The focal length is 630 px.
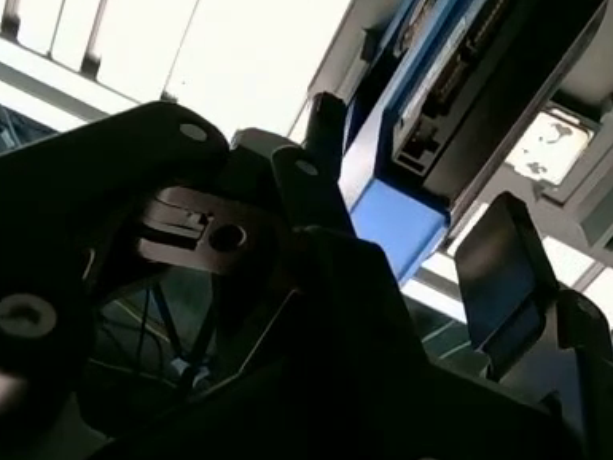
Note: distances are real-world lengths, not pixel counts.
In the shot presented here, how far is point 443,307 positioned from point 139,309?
1.258 meters

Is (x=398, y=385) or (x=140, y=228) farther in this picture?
(x=140, y=228)

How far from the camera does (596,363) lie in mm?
93

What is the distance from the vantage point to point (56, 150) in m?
0.090

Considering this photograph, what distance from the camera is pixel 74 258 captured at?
0.247ft

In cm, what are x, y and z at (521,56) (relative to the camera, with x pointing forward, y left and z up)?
(12.6, -4.4, 3.6)

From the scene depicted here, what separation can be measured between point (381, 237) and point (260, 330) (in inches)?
2.35

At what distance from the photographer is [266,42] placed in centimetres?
29.2

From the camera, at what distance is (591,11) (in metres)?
0.119

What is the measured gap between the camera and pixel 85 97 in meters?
0.321

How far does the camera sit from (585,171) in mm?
285

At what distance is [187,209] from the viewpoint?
100 mm

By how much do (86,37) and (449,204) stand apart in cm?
22.6

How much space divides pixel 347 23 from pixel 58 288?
0.231m

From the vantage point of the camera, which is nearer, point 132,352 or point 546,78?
point 546,78

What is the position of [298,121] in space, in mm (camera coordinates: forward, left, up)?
(311, 3, 53)

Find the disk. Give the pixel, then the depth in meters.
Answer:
(470,53), 0.130 meters

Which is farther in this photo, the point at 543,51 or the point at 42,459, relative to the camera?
the point at 543,51
